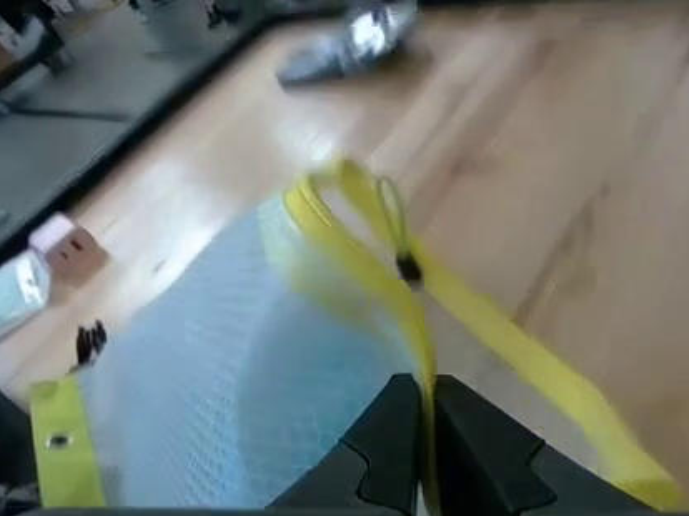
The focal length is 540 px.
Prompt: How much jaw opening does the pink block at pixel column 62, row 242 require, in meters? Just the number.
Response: 0.039

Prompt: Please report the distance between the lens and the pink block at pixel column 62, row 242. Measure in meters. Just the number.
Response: 0.465

